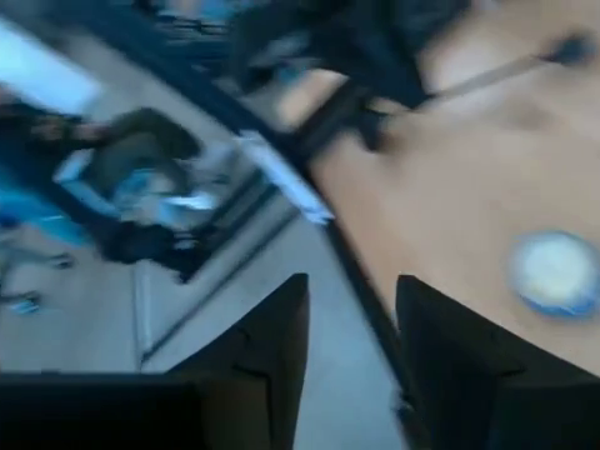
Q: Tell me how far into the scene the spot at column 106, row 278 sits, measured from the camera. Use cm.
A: 303.8 cm.
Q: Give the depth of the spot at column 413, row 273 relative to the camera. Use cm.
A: 40.5 cm.
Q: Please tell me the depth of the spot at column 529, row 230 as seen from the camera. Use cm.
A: 34.2 cm.
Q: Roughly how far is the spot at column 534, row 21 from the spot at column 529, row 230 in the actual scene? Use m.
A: 0.247 m.
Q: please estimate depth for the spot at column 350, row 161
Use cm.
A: 53.9 cm.
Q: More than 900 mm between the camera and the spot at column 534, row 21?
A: No.
